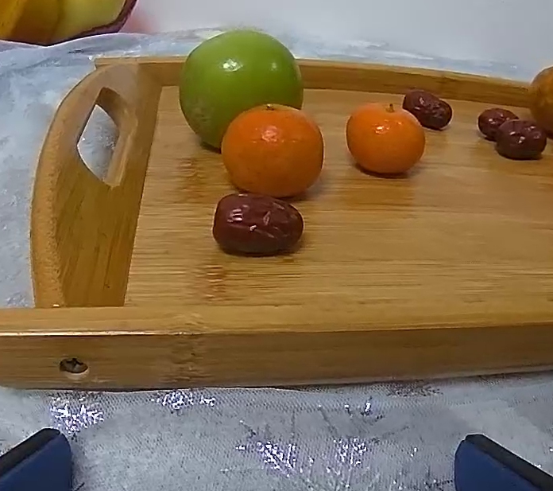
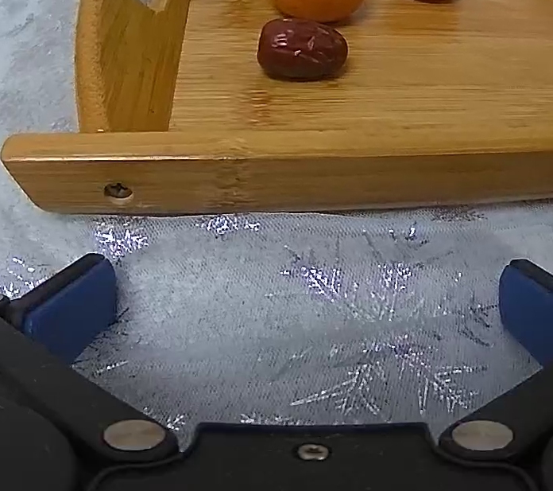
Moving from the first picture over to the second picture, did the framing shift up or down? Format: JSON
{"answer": "down"}
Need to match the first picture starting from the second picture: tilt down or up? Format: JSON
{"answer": "up"}
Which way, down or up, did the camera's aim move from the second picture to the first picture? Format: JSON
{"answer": "up"}
